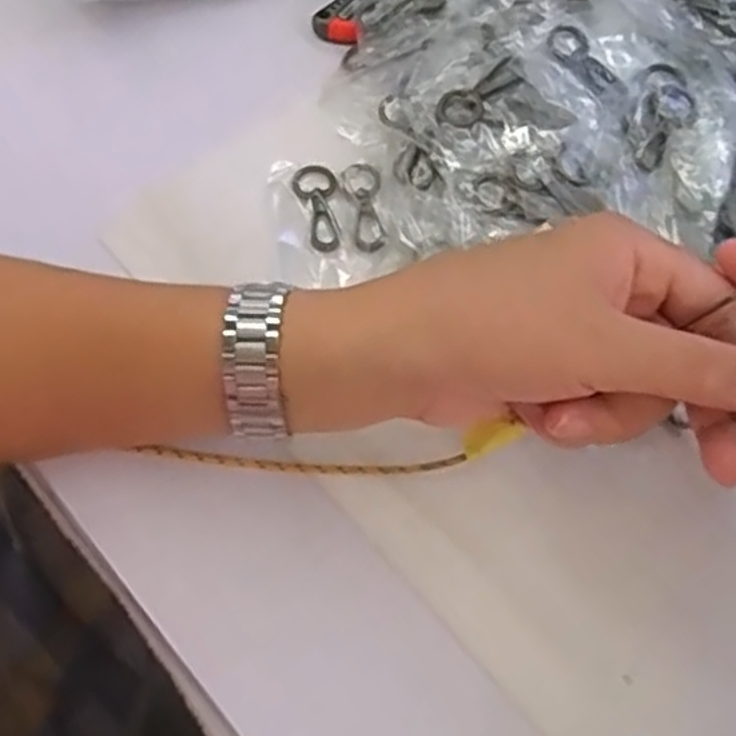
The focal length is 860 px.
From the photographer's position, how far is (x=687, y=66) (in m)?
0.436

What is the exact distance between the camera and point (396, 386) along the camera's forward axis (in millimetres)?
316

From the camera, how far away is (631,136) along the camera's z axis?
41.1 centimetres

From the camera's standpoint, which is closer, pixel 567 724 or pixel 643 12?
pixel 567 724

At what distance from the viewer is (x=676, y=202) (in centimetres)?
40.9

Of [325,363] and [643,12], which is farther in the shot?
[643,12]

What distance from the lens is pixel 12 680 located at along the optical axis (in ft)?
1.604

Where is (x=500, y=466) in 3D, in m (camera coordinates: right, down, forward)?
(0.059, 0.042, 0.403)

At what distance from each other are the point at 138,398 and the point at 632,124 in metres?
0.267

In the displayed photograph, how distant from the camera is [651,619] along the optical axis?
366 millimetres

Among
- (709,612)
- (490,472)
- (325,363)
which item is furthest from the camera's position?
(490,472)

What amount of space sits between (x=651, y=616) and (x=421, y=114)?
0.807ft

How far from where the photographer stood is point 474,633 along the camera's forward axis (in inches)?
15.65

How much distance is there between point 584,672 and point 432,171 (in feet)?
0.766

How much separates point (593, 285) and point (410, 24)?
224mm

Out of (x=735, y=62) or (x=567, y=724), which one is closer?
(x=567, y=724)

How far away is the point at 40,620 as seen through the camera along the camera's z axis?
51.3cm

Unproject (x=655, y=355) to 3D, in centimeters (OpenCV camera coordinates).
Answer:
(9.9, -0.6, 30.7)

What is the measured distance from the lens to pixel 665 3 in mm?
439

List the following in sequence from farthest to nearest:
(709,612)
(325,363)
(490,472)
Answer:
(490,472) → (709,612) → (325,363)

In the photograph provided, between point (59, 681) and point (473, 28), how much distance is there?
432mm

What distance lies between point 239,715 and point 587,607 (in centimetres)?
16.0

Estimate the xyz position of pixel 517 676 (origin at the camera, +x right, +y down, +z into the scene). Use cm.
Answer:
(6.0, 12.3, 38.4)
